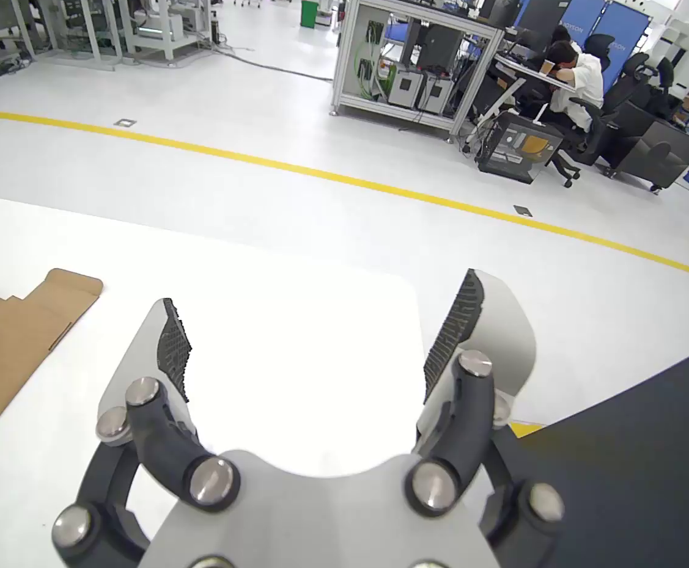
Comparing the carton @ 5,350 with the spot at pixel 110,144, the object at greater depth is the spot at pixel 110,144.
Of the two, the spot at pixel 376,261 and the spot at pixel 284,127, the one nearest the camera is the spot at pixel 376,261.
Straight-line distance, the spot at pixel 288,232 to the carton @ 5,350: 1.3 metres.
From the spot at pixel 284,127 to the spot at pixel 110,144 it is 1.2 metres.
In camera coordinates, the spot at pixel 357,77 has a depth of 2.5 metres.
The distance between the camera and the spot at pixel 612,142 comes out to 3.1 metres.
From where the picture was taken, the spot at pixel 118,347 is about 0.3 metres away.
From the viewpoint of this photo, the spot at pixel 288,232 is 1.5 metres away.
